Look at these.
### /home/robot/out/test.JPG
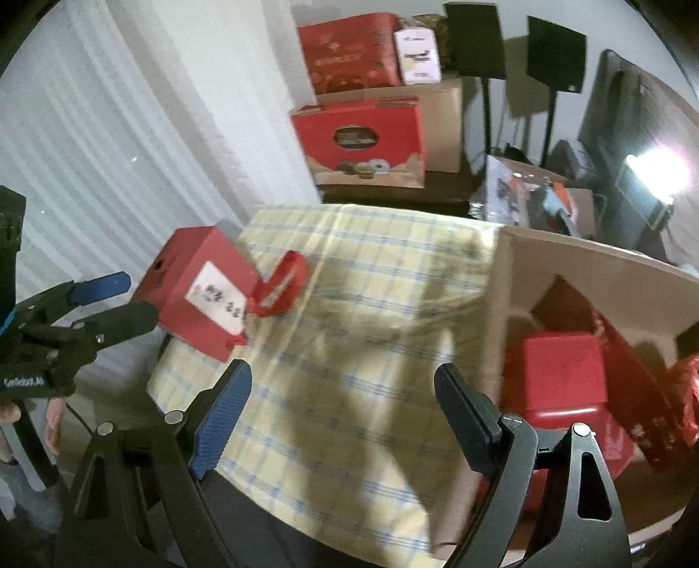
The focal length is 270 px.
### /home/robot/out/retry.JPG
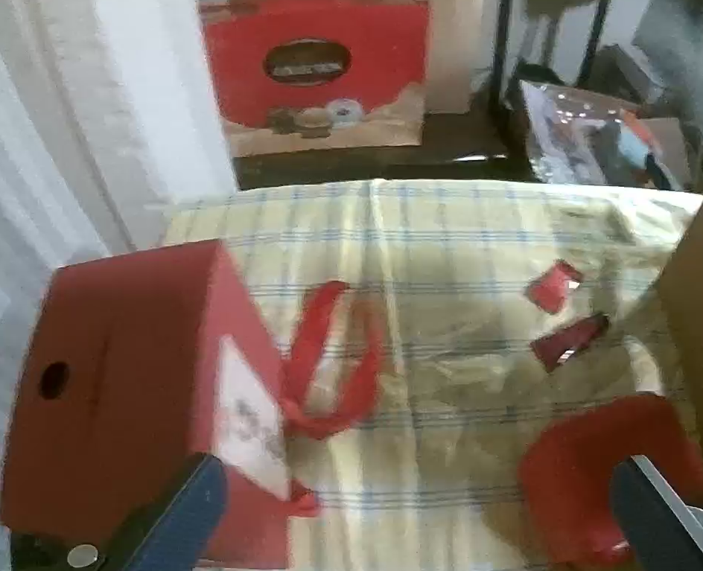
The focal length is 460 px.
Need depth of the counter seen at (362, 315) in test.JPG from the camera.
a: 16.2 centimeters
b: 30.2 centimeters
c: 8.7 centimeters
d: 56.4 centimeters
b
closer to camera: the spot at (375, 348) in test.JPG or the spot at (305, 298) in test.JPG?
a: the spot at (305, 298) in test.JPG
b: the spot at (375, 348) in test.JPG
b
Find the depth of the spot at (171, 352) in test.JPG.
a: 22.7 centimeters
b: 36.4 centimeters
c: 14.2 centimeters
b
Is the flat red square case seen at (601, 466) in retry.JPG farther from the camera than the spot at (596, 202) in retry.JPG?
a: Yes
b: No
b
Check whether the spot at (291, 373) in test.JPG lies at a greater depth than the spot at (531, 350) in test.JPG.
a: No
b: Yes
b
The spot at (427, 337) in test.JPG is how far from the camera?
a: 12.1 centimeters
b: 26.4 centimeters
b
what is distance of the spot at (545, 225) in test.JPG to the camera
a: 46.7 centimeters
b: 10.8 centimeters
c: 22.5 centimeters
a
